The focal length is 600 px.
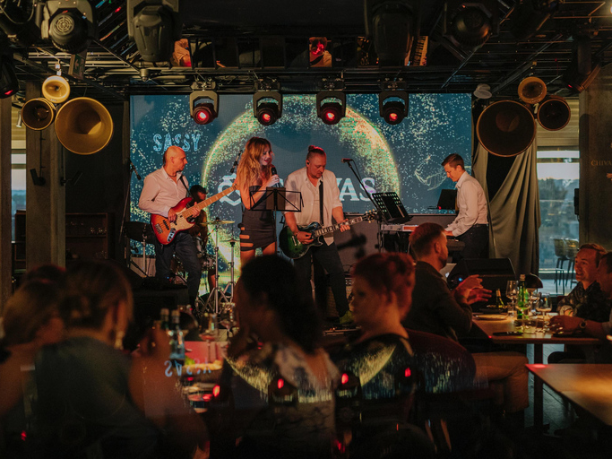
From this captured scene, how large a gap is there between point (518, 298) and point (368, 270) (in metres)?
2.17

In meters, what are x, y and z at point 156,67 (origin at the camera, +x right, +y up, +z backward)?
(-2.08, 2.24, -8.25)

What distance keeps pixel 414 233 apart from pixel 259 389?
1.99 meters

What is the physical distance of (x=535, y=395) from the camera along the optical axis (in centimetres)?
363

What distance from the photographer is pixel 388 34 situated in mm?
4623

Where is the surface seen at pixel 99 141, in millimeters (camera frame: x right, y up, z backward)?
(-2619, 1117, -7508)

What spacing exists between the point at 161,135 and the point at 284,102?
2.24 m

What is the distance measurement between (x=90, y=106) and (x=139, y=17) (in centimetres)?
318

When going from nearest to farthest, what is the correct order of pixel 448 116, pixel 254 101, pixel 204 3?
pixel 204 3
pixel 254 101
pixel 448 116

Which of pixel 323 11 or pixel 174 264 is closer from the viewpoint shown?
pixel 323 11

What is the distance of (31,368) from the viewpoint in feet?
5.95

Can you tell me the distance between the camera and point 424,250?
143 inches

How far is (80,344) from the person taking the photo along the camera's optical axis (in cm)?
183

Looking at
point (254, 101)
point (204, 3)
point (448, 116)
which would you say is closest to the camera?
point (204, 3)

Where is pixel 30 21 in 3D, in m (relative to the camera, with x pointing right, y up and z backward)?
(-2.23, 1.68, -4.77)

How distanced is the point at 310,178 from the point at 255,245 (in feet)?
3.67

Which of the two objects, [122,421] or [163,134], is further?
[163,134]

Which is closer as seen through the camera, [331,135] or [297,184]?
[297,184]

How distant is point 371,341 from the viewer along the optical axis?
2.14m

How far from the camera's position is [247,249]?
6997 millimetres

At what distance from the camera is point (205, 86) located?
8.75 metres

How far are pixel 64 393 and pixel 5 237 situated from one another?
6451 mm

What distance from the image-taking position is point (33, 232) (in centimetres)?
903
